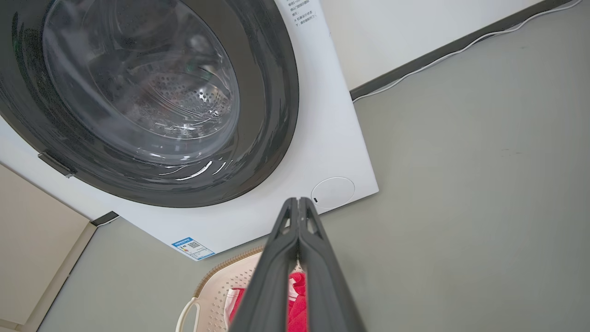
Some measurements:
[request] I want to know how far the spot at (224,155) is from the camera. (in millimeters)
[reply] 431 mm.
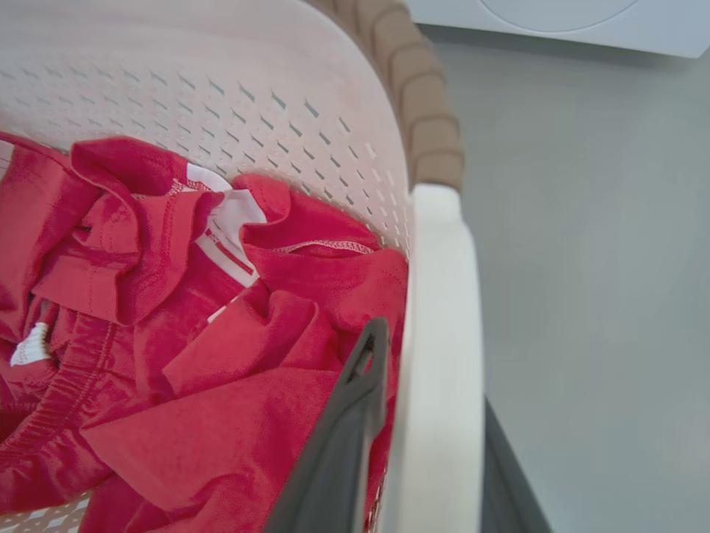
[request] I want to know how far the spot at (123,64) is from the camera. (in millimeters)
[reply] 147 mm.
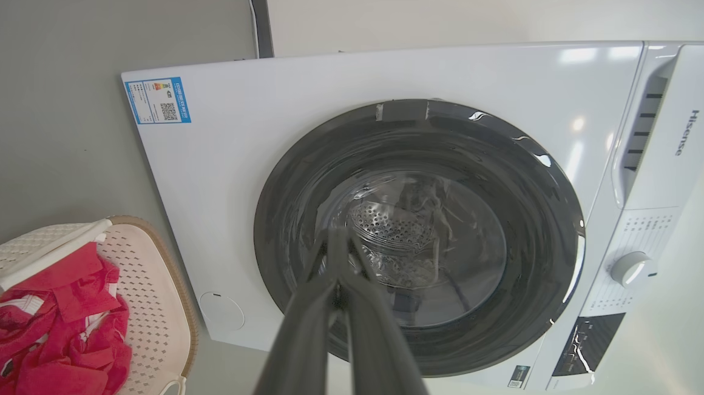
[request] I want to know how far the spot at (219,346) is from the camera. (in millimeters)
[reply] 727 mm.
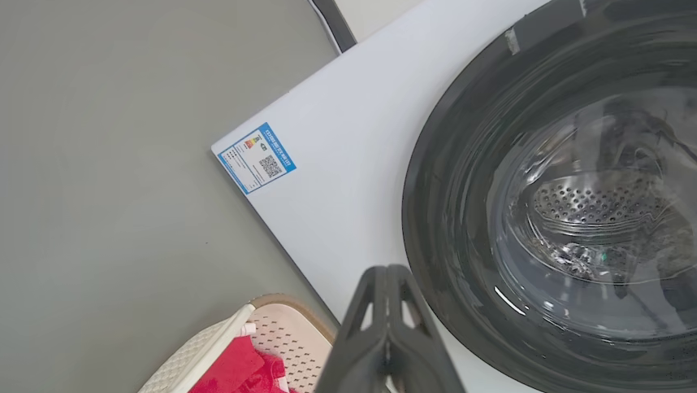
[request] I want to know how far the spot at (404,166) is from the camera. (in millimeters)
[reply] 479 mm.
